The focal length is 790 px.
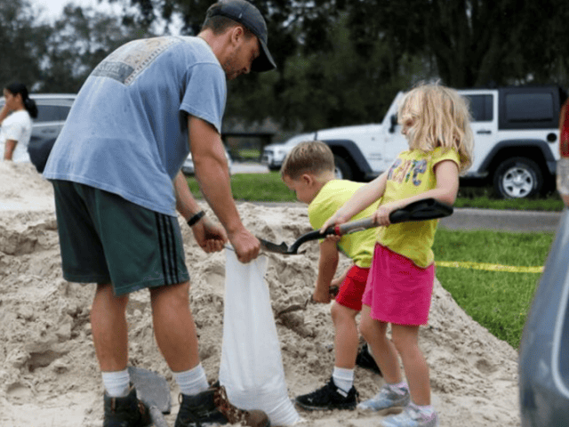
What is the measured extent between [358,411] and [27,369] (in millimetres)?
1576

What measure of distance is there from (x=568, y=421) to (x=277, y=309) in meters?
2.47

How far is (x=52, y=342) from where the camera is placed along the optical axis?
3.83 meters

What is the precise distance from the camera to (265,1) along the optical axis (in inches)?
667

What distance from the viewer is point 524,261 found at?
23.8 ft

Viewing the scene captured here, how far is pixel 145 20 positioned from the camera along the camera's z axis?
1803 centimetres

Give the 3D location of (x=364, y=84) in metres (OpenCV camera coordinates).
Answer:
(4.33, -6.97, 42.67)

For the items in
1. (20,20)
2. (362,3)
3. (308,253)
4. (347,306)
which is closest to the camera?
(347,306)

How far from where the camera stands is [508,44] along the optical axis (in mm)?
17443

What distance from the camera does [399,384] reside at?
11.4ft

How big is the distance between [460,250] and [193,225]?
5.07m

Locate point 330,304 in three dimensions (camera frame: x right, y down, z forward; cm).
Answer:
(26, 51, 445)

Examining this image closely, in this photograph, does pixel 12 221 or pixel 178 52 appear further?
pixel 12 221

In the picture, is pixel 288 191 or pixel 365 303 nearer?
pixel 365 303

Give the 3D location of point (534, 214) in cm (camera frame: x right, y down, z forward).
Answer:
(350, 2, 1113)

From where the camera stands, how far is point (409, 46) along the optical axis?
18.2 m

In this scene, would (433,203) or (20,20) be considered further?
(20,20)

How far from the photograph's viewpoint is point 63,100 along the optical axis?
46.8 ft

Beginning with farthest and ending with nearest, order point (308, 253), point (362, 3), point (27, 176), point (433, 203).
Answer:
point (362, 3) > point (27, 176) > point (308, 253) > point (433, 203)

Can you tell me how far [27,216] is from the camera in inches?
196

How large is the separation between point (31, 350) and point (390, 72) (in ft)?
70.4

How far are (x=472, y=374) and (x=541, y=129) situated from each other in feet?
34.8

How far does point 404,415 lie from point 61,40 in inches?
1745
